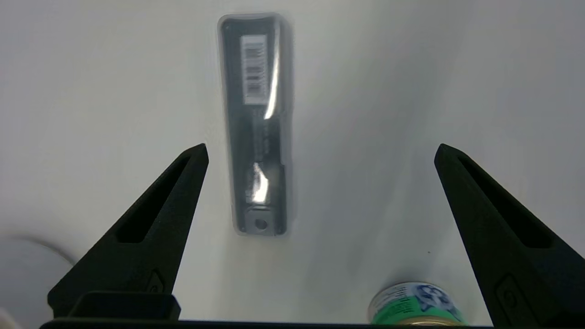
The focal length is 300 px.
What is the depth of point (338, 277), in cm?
20.4
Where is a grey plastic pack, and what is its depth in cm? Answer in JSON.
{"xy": [254, 40], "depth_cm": 15.6}
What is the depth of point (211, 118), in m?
0.187
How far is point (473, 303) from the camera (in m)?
0.199
